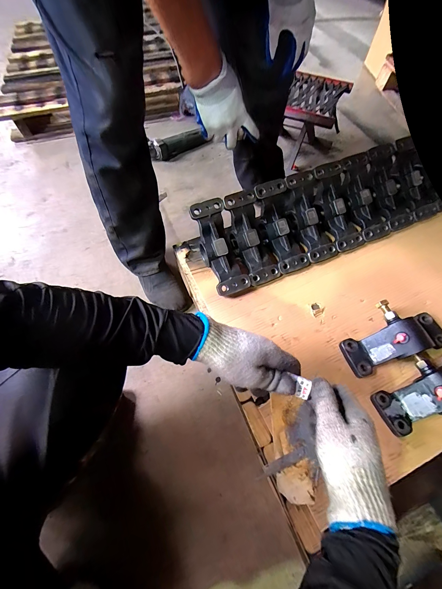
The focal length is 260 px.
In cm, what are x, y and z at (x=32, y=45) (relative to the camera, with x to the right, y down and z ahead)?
(-116.0, -153.1, 160.8)

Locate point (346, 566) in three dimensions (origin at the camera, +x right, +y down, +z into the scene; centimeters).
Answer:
(10.6, 23.0, 22.1)

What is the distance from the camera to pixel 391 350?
1.683ft

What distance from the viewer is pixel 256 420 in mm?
515

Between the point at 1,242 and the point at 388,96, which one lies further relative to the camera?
the point at 388,96

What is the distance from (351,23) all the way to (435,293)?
184.3cm

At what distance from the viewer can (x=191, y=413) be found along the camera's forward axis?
632 mm

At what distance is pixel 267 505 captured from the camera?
21.29 inches

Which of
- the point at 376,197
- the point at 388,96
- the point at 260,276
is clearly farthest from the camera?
the point at 388,96

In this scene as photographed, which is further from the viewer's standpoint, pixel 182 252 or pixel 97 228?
pixel 97 228

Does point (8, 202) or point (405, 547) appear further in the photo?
point (8, 202)

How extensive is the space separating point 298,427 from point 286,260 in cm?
37.2

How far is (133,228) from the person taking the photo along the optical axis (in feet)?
2.15

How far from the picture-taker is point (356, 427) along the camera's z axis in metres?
0.28

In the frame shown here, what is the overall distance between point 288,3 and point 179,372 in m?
0.77

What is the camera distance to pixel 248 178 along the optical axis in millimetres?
845

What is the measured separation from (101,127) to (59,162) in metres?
0.92

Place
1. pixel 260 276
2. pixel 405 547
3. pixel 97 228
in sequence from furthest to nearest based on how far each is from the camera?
1. pixel 97 228
2. pixel 260 276
3. pixel 405 547

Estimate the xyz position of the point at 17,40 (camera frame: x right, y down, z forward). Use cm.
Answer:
(-126.6, -157.8, 162.4)

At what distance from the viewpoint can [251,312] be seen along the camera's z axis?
0.62m

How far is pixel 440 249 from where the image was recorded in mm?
681

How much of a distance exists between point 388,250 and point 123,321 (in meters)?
0.69
